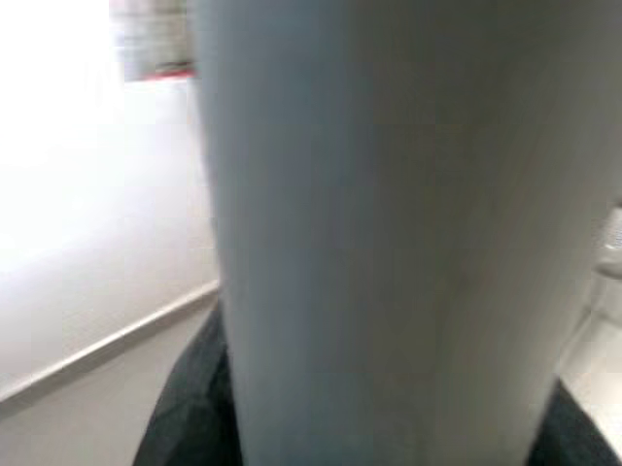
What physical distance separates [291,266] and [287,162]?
17mm

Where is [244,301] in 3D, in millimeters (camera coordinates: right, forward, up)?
(-12, 73, -13)

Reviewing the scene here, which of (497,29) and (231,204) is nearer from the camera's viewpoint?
(497,29)

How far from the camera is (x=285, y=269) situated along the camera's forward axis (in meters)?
0.065

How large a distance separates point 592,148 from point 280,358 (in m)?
0.059

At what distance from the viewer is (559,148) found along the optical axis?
0.055 m

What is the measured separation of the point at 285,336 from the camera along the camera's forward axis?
0.068 metres

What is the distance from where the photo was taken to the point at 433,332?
0.061 meters

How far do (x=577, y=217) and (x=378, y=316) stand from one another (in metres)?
0.035

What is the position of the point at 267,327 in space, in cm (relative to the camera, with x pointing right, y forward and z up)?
(-0.7, 7.0, -1.7)

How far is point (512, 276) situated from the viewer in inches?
2.37

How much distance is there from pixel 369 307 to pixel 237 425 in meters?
0.031

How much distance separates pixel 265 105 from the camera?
62 mm

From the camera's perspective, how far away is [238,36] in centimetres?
6.5

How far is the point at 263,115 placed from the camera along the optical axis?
6.2cm

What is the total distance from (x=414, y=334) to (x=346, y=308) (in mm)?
11

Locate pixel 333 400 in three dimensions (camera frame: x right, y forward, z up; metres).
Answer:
(0.004, 0.068, -0.029)

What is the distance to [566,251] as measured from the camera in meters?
0.063
